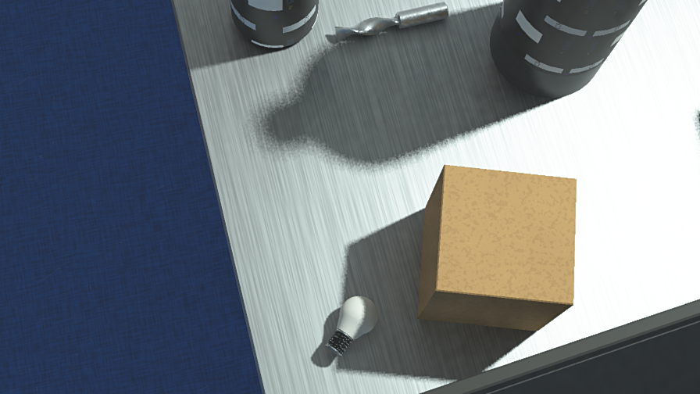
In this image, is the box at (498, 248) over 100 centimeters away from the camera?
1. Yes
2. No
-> 2. No
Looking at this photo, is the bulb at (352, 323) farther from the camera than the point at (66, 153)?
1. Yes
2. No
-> 2. No
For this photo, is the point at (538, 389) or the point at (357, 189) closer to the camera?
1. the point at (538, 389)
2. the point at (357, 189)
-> 1. the point at (538, 389)
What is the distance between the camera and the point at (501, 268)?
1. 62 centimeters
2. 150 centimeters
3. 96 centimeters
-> 1. 62 centimeters
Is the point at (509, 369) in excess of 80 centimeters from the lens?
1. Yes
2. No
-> 2. No
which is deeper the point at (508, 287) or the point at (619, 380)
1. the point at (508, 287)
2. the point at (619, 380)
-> 1. the point at (508, 287)
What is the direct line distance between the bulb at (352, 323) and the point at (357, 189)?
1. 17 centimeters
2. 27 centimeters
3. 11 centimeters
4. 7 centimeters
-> 3. 11 centimeters
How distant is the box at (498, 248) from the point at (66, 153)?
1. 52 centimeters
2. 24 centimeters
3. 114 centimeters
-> 3. 114 centimeters
